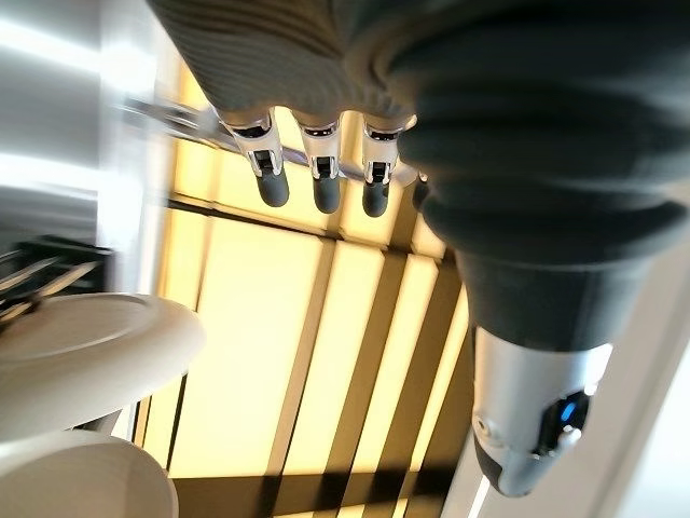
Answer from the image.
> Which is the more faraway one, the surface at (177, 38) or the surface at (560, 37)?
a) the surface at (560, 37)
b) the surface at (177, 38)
b
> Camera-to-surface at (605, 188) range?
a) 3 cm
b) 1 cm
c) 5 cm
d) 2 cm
c
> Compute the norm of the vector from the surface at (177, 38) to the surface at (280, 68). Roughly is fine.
2 cm
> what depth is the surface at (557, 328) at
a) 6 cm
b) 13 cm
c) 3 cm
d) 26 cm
a
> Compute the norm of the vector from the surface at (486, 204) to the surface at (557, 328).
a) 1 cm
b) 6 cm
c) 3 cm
c
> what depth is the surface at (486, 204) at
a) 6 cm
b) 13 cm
a
